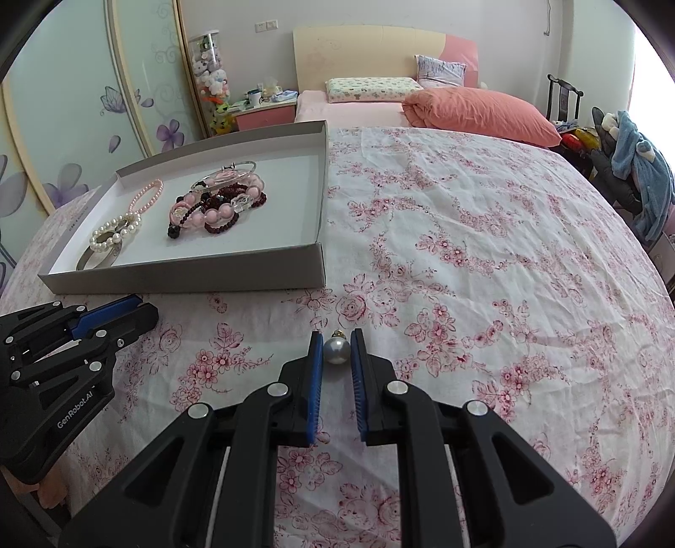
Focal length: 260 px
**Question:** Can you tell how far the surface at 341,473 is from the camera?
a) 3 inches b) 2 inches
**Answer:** a)

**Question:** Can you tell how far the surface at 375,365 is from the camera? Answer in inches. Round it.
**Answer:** 3 inches

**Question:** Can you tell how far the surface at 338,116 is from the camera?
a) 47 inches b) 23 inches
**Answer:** a)

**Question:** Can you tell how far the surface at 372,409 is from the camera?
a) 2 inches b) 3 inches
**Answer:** b)

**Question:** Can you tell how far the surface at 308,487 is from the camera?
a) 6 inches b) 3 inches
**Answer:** b)

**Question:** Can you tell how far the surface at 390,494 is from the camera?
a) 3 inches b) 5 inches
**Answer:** a)

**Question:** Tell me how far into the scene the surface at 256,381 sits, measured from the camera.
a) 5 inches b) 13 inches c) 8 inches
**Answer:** a)

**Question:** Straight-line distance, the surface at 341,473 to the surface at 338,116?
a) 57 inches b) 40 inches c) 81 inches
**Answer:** a)

